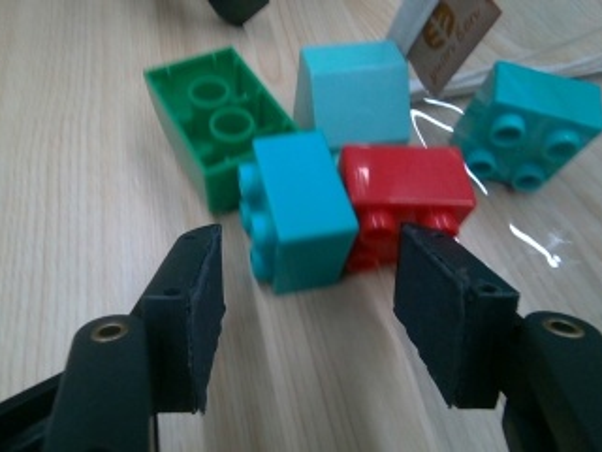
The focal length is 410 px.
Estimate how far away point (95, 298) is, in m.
0.115
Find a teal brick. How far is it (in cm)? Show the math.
Pixel: (352, 87)
Edges: (297, 99), (407, 92)
Apparent size = √((407 - 297)² + (99 - 92)²) = 110 px
Physical size ≈ 3.4 cm
Distance = focal length × physical size / apparent size = 410 × 3.4 / 110 = 12.7 cm
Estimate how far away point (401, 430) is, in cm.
10.0
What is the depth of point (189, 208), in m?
0.132
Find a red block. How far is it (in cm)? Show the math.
Pixel: (407, 183)
Edges: (353, 208), (475, 199)
Apparent size = √((475 - 353)² + (208 - 199)²) = 122 px
Physical size ≈ 2.9 cm
Distance = focal length × physical size / apparent size = 410 × 2.9 / 122 = 9.7 cm
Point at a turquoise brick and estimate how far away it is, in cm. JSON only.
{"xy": [298, 211], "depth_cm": 9.5}
